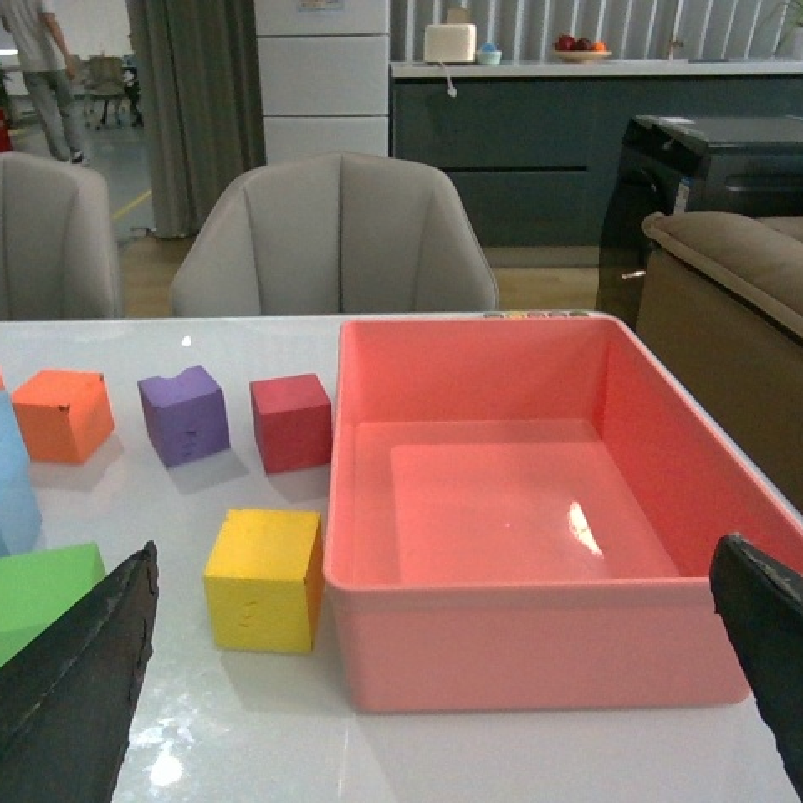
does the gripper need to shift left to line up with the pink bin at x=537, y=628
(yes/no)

no

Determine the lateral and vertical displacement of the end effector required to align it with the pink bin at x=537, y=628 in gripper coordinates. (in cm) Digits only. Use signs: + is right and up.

8.2, -18.4

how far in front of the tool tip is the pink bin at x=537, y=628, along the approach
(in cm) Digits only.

15.1

